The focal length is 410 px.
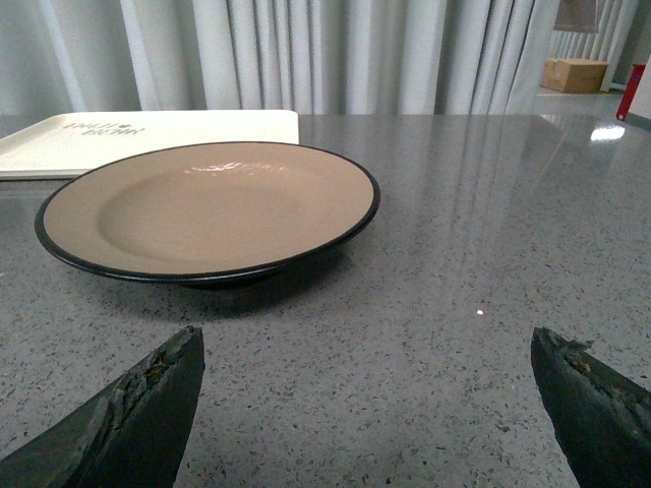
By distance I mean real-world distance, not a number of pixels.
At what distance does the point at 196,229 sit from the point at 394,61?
21.28 inches

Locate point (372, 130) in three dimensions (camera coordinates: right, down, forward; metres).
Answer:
(0.071, -0.179, 0.612)

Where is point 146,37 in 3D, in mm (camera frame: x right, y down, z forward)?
(-279, -330, 625)

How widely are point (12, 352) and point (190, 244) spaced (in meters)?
0.119

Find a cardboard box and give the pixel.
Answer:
(576, 72)

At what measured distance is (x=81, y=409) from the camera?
0.228 feet

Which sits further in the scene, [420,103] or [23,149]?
[420,103]

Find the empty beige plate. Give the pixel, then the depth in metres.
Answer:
[202, 208], 0.330 metres

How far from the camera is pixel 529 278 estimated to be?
275 mm

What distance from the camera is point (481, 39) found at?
2.109 feet

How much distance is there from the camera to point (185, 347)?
3.46 inches

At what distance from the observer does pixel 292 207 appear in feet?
1.066

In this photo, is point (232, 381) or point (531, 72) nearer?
point (232, 381)

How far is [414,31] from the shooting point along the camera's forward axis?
0.655 metres

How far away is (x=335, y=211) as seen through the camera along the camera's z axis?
0.926 ft

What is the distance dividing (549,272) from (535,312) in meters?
0.052

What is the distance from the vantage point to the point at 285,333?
227 millimetres

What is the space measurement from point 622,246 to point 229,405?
1.024 feet

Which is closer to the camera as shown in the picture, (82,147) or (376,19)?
(82,147)

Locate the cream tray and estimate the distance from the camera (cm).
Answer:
[142, 137], 56.7 cm
